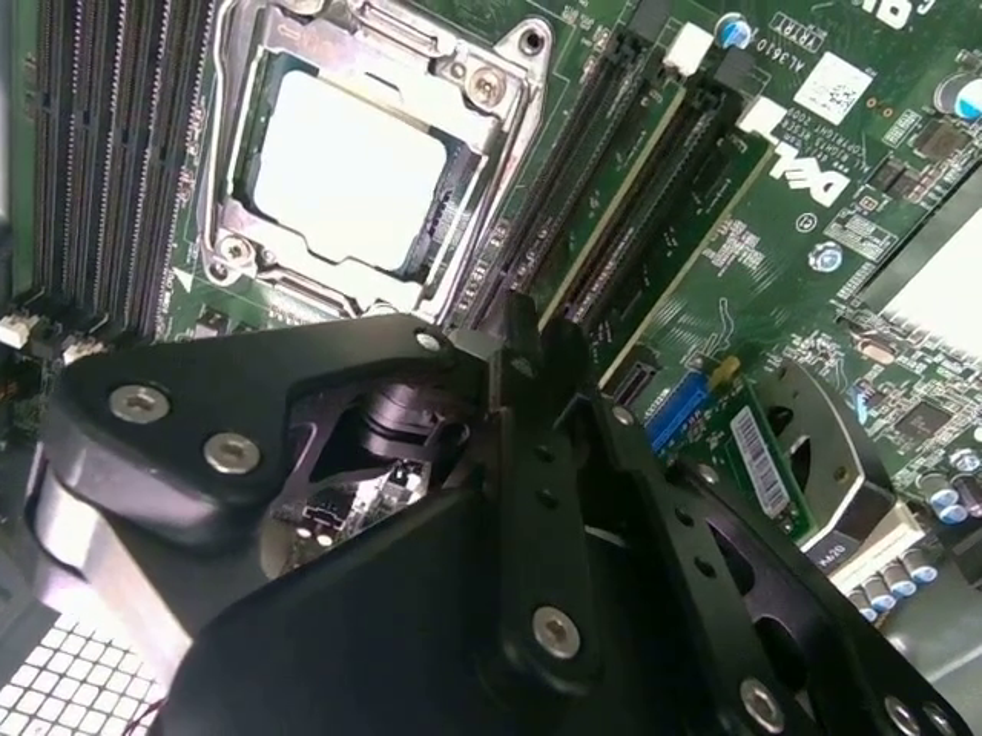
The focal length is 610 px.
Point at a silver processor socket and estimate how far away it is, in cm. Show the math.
Position in the image: (361, 169)
Opposite edges: (233, 119), (509, 184)
Span in pixels = sqrt((509 - 233)^2 + (184 - 119)^2) = 284 px
True span ≈ 7.1 cm
Distance from the camera = focal length * true span / span in pixels = 610 * 7.1 / 284 = 15.2 cm
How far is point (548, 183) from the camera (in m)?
0.155
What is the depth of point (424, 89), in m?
0.142
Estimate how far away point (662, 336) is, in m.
0.177
